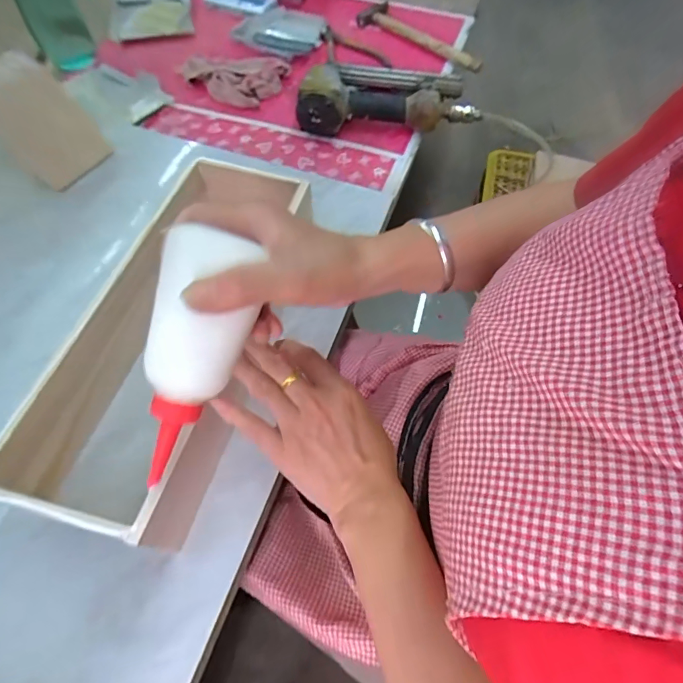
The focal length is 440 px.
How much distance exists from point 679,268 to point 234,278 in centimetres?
21.3

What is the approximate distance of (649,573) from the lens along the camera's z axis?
0.133 m

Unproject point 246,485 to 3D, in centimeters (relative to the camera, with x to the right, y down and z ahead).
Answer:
(-7.9, 12.0, 38.1)

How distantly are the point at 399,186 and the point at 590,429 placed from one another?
46.6 centimetres

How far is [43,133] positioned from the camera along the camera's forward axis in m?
0.521

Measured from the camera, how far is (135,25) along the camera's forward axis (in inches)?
28.94

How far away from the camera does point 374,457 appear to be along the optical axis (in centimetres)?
33.3

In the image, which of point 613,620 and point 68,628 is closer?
point 613,620

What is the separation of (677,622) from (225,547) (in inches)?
12.51

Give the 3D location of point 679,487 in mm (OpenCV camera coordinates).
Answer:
(107, 46, 135)

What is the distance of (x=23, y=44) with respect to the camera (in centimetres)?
82.6

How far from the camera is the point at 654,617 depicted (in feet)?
0.421

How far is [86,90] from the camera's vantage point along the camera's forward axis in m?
0.621

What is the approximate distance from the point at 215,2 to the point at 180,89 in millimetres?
256

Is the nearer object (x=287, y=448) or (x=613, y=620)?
(x=613, y=620)

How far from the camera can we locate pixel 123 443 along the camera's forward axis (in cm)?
41.3

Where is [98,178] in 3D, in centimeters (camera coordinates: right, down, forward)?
(-29.7, -20.1, 54.8)

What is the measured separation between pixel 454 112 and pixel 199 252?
0.495m

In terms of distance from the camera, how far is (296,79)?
2.263 ft

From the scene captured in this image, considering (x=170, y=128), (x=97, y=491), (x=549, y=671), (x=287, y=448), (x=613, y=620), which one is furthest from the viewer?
(x=170, y=128)

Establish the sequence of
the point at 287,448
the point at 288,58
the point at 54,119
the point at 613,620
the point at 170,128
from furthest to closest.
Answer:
1. the point at 288,58
2. the point at 170,128
3. the point at 54,119
4. the point at 287,448
5. the point at 613,620

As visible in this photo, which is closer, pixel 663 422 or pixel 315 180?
pixel 663 422

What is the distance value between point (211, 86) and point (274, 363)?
535 mm
